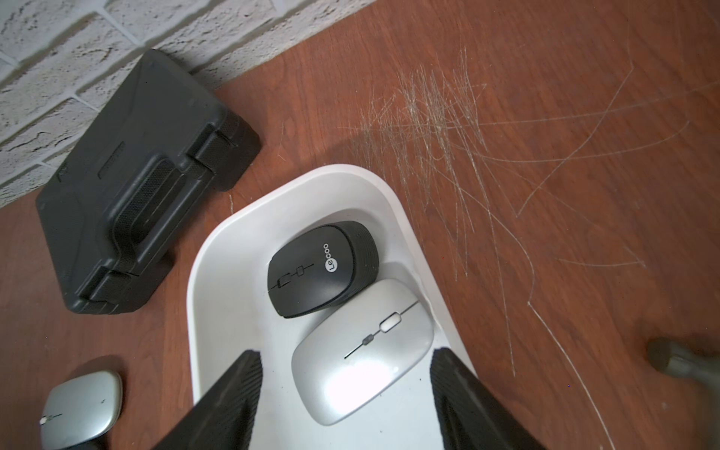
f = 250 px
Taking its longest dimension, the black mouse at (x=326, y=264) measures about 0.095 metres.
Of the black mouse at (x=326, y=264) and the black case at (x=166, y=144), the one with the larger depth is the black case.
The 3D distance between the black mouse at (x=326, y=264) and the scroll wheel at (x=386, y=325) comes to 0.058 metres.
